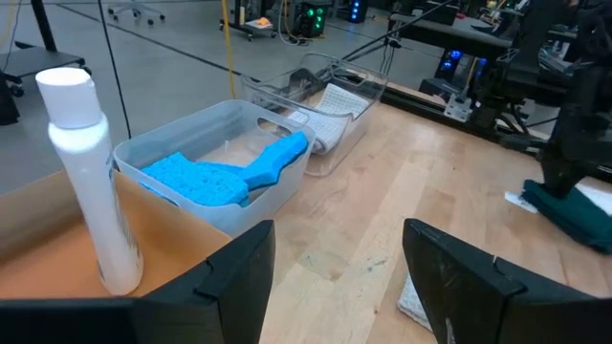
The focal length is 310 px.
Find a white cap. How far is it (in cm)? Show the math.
Location: (67, 86)
Edges: (60, 68), (80, 127)
Size in pixels = √((80 - 60)² + (127 - 68)²) = 62 px
True size ≈ 3.5 cm
Distance = focal length × true size / size in pixels = 310 × 3.5 / 62 = 17.5 cm
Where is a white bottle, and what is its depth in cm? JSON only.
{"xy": [79, 137], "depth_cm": 18.2}
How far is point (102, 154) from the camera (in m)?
0.194
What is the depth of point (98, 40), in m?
3.271
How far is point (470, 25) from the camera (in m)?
1.076
